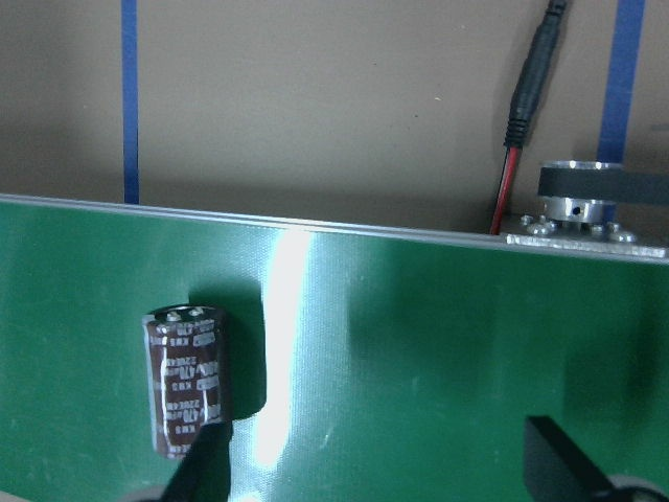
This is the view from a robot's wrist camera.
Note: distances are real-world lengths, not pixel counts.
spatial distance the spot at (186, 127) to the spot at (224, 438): 18 cm
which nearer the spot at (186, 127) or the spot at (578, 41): the spot at (578, 41)
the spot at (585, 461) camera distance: 12 cm
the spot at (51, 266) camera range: 21 cm
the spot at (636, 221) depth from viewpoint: 20 cm
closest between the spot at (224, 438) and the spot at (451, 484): the spot at (224, 438)
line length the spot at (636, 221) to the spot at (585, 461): 12 cm
